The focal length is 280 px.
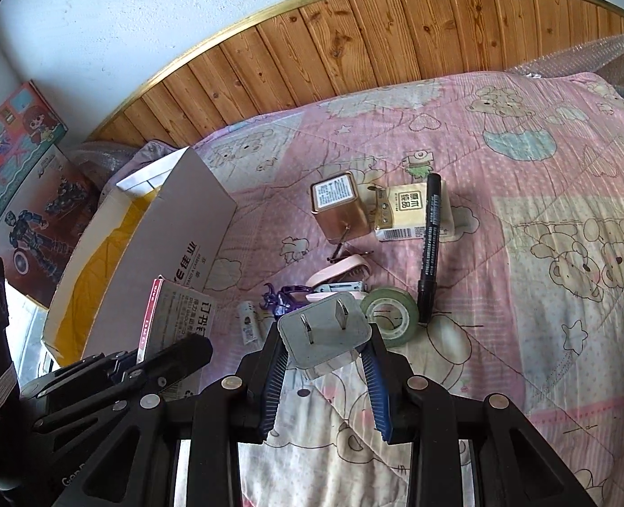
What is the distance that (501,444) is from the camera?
45 mm

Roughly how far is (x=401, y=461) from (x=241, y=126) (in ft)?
2.190

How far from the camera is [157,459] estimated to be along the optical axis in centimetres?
4.7

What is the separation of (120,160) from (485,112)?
0.900 metres

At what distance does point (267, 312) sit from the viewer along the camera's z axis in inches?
10.73

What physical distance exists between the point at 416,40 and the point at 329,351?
1.800ft

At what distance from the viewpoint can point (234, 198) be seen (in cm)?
41.7

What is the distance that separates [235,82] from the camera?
509 millimetres

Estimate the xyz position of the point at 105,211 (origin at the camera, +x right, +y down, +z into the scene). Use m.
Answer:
(-0.364, -0.076, 0.383)

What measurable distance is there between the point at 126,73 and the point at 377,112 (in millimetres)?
630

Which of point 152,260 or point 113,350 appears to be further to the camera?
point 152,260

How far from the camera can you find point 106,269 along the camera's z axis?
1.266 ft

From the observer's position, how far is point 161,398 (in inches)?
2.66

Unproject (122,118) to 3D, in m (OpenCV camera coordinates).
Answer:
(-0.547, -0.388, 0.587)

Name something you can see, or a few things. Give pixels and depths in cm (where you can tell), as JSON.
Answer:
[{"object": "cream cigarette pack", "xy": [407, 216], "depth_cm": 24.2}, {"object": "colourful toy cartons", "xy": [19, 169]}, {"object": "copper-coloured square tin", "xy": [338, 210], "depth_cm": 25.5}, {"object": "black marker pen", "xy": [430, 246], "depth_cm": 21.3}]

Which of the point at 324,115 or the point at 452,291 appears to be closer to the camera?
the point at 452,291

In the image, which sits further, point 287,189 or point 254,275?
point 287,189

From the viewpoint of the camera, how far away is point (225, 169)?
0.493 meters
